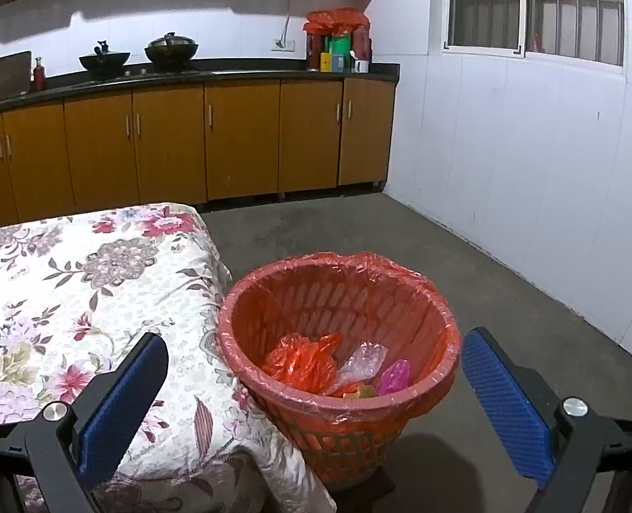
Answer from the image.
**Question:** Distance of the point at (124, 185) from the lens? [metres] Round it. Format: JSON
**Answer:** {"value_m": 1.7}

**Question:** How far does the point at (77, 177) sit from the point at (306, 438)? [metres] Round it. Format: JSON
**Answer:** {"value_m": 1.8}

**Question:** Checking: how far is the point at (77, 177) from my camera right now? [metres] Round it. Format: JSON
**Answer:** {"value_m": 1.5}

**Question:** Can you tell me which is farther away, the point at (323, 188) or the point at (494, 205)? Format: JSON
**Answer:** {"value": "point at (323, 188)"}

**Question:** Based on this photo, what's the distance between the point at (323, 188) and the point at (124, 185)? [metres] Round it. Format: JSON
**Answer:** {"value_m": 1.2}

**Question:** Length of the straight line joining the point at (184, 9) and the point at (494, 205)? [metres] Round it. Format: JSON
**Answer:** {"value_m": 2.2}

**Question:** Which sits in front relative to the camera, the point at (306, 438) or the point at (184, 9)? Format: JSON
**Answer:** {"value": "point at (306, 438)"}

**Question:** Report the depth value at the point at (199, 436). [metres] Round it. Format: JSON
**Answer:** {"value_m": 0.3}

